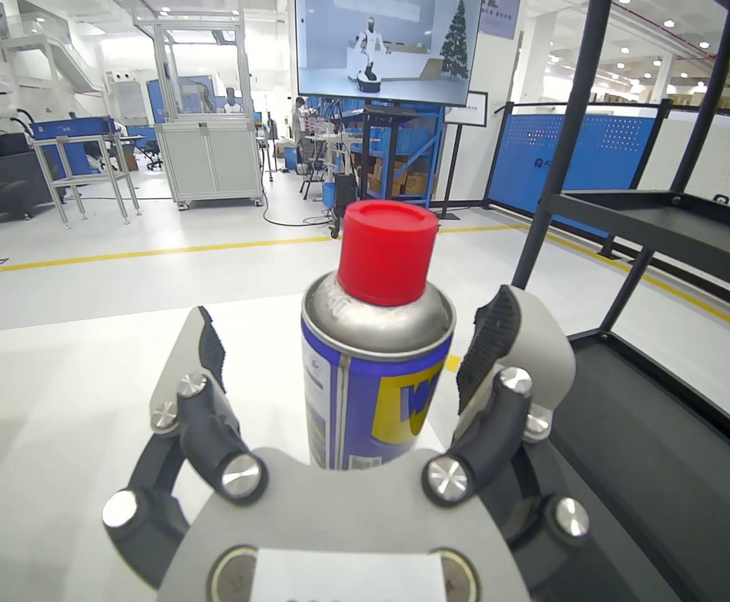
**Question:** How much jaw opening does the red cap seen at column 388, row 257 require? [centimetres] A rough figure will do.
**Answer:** The red cap seen at column 388, row 257: about 3 centimetres.

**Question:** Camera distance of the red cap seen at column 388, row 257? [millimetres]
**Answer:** I'd say 89 millimetres.

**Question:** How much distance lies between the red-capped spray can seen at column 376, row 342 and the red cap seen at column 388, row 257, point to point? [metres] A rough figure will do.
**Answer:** My estimate is 0.03 metres.

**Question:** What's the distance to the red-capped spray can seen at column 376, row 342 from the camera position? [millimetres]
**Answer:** 93 millimetres.

